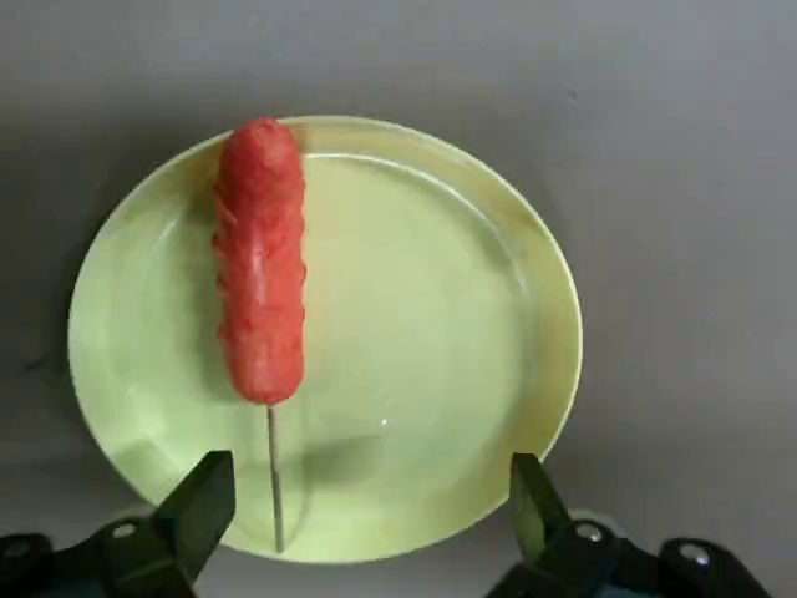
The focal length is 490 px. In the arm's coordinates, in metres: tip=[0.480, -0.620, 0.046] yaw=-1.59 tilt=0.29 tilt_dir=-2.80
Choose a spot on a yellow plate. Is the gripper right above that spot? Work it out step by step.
Yellow plate: pixel (411, 374)
Where the gripper would land: (370, 388)
Gap right in the picture ≈ 0.016 m
Gap up in the picture ≈ 0.005 m
Picture right, in the arm's axes = (cos(yaw), sin(yaw)) = (cos(-1.59), sin(-1.59)) = (-0.019, -1.000)
Picture up, in the arm's axes = (-sin(yaw), cos(yaw)) = (1.000, -0.019)
Move = gap right · picture right + gap up · picture up = 0.016 · (-0.019, -1.000) + 0.005 · (1.000, -0.019) = (0.005, -0.016) m
New position = tip + move = (0.480, -0.620) + (0.005, -0.016) = (0.485, -0.636) m
Length of the move = √(0.005² + (-0.016)²) = 0.017 m
Lined up (within 0.02 m)? 0.017 < 0.02, so yes
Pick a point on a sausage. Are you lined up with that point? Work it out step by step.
Sausage: pixel (262, 261)
Where the gripper would land: (370, 388)
Gap right in the picture ≈ -0.030 m
Gap up in the picture ≈ 0.066 m
Picture right, in the arm's axes = (cos(yaw), sin(yaw)) = (cos(-1.59), sin(-1.59)) = (-0.019, -1.000)
Picture up, in the arm's axes = (-sin(yaw), cos(yaw)) = (1.000, -0.019)
Move = gap right · picture right + gap up · picture up = -0.030 · (-0.019, -1.000) + 0.066 · (1.000, -0.019) = (0.067, 0.029) m
New position = tip + move = (0.480, -0.620) + (0.067, 0.029) = (0.547, -0.591) m
Length of the move = √(0.067² + 0.029²) = 0.073 m
Lined up (within 0.02 m)? 0.073 ≥ 0.02, so no
